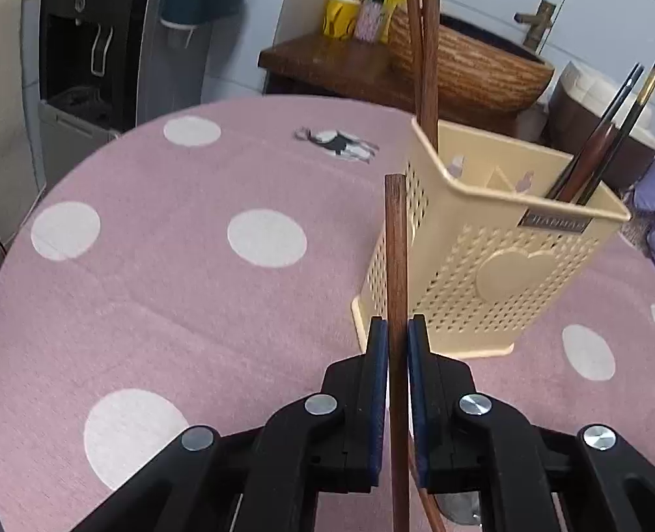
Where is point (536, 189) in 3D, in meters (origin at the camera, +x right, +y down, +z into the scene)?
(0.147, -0.053, 0.252)

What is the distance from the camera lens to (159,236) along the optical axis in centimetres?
31.3

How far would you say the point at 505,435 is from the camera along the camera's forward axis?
0.219ft

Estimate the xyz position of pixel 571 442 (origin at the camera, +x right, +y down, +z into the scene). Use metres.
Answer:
(0.048, 0.039, 0.066)

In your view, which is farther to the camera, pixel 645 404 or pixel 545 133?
pixel 545 133

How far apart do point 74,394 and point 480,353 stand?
0.29 metres

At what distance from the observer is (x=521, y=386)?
0.28 m

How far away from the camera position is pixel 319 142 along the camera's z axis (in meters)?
0.48

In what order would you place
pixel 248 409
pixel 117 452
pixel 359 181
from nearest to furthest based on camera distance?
pixel 117 452
pixel 248 409
pixel 359 181

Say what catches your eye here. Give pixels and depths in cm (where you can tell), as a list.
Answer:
- cream utensil basket [488,258]: 20.4 cm
- water dispenser [97,23]
- woven basin [475,62]: 61.5 cm

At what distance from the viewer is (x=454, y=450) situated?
0.233 ft

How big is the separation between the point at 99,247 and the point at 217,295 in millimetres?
110

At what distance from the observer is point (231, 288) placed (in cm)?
29.4

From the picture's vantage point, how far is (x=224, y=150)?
420mm

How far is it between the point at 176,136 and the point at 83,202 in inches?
5.77

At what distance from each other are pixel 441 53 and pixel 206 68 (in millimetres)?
543

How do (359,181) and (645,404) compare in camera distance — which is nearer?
(645,404)

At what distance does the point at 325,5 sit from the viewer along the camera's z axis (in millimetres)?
867
